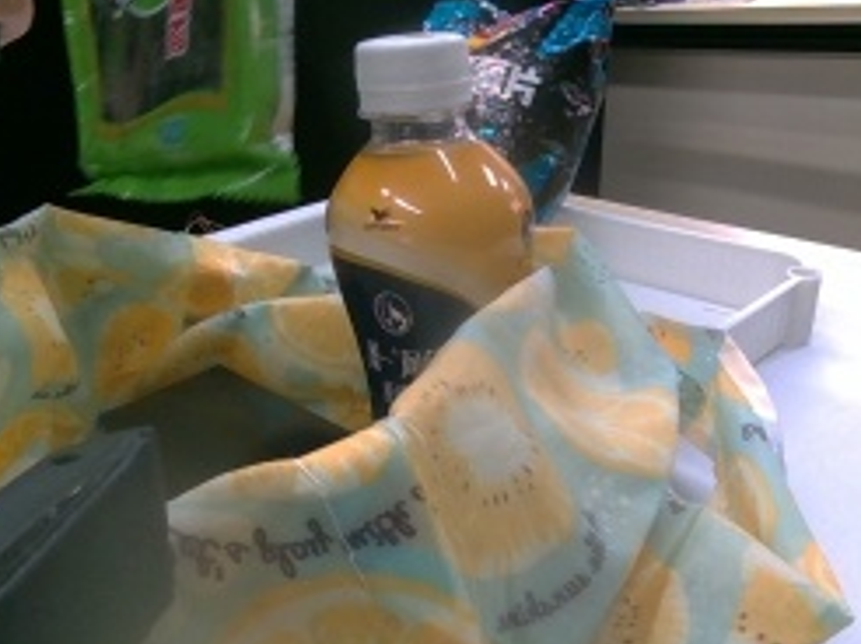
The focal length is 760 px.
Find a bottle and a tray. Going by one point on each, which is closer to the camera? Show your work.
Bottle: pixel (432, 201), depth ≈ 20.0 cm
Tray: pixel (705, 285), depth ≈ 43.4 cm
Comparison: 20.0 < 43.4
Answer: bottle
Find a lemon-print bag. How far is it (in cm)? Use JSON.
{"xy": [495, 589], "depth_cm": 12.8}
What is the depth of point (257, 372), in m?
0.287
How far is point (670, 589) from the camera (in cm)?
15.5
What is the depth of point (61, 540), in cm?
6.5
